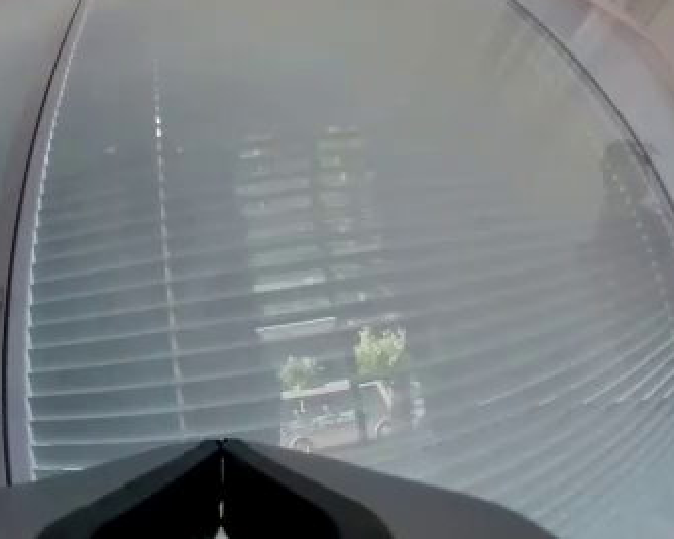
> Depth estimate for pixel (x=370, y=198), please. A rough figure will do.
Roughly 34 centimetres.
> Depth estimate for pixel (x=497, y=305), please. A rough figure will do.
Roughly 33 centimetres.
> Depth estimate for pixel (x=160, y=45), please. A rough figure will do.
Roughly 38 centimetres.
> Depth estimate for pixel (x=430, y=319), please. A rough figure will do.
Roughly 30 centimetres.
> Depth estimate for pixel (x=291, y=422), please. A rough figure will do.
Roughly 23 centimetres.
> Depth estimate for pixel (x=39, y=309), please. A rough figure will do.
Roughly 20 centimetres.
